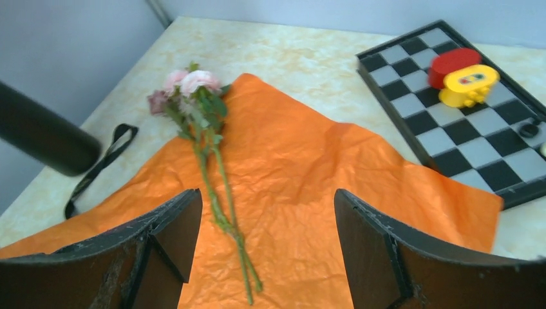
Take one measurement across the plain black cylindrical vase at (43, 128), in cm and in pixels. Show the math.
Real span ≈ 8.8 cm
Opposite edges: (28, 154), (53, 113)
Span in pixels = √((53 − 28)² + (154 − 113)²) = 48 px
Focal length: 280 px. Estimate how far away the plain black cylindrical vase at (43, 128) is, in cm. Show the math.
Depth = focal length × real span / span in pixels = 280 × 8.8 / 48 = 51.3 cm
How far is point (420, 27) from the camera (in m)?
0.506
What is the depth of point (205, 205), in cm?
46.1
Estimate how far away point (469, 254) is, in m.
0.068
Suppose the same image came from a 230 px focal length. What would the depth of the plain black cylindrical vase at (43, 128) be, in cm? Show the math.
Depth = focal length × real span / span in pixels = 230 × 8.8 / 48 = 42.2 cm
